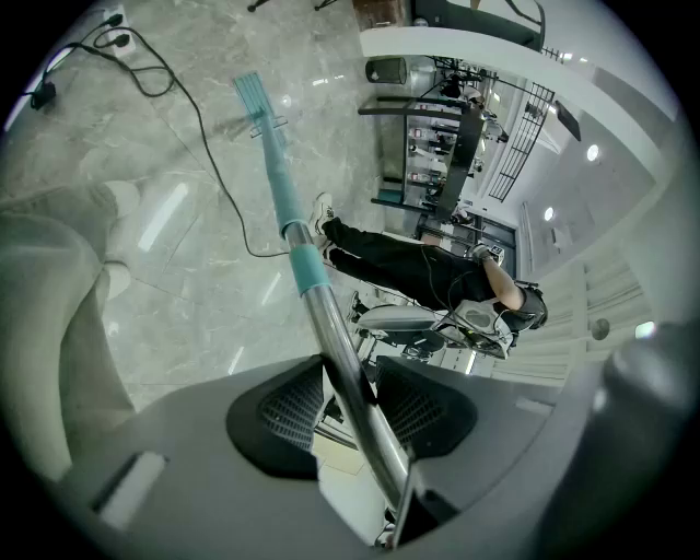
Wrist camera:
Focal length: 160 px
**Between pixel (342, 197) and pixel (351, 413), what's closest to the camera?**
Pixel (351, 413)

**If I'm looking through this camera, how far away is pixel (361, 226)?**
1759 millimeters

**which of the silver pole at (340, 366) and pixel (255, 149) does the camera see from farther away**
Pixel (255, 149)

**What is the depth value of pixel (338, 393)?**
88 millimeters

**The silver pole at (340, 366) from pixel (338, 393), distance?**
17 millimeters

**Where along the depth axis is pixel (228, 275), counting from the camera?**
593 millimeters

